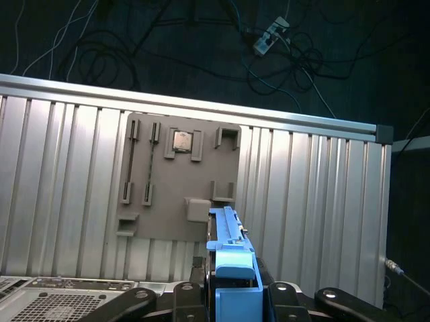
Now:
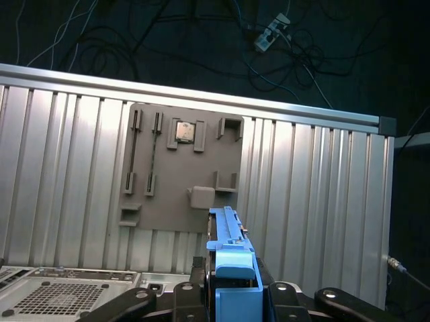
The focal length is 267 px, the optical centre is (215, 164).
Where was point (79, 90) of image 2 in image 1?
[77, 100]
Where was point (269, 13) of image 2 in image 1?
[268, 17]
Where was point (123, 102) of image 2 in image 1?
[121, 111]
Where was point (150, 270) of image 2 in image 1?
[148, 279]
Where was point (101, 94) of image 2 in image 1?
[99, 104]
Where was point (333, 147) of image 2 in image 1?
[330, 155]
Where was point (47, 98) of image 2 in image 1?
[45, 108]
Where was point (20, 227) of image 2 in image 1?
[18, 237]
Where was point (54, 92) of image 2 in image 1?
[51, 101]
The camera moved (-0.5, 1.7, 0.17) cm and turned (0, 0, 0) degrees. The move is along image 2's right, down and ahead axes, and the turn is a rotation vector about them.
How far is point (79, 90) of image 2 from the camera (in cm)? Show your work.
Same point in image 1: (77, 100)
Lens distortion: small
Without the rotation = (77, 100) rotated by (0, 0, 0) degrees = (77, 100)
Shift in y = 100 - 90 = 10 px
Pixels from centre = 100 - 164 = -64 px
Depth = (focal length × move down - pixels from centre × move ahead) / shift = (267 × 1.7 - (-64) × 0.17) / 10 = (453.9 - (-10.88)) / 10 = 464.78 / 10 = 46.5 cm
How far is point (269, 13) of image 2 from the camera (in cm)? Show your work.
Same point in image 1: (268, 17)
Lens distortion: small
Without the rotation = (268, 17) rotated by (0, 0, 0) degrees = (268, 17)
Shift in y = 17 - 13 = 4 px, too small to triangulate
Depth by eye ≈ 138.1 cm
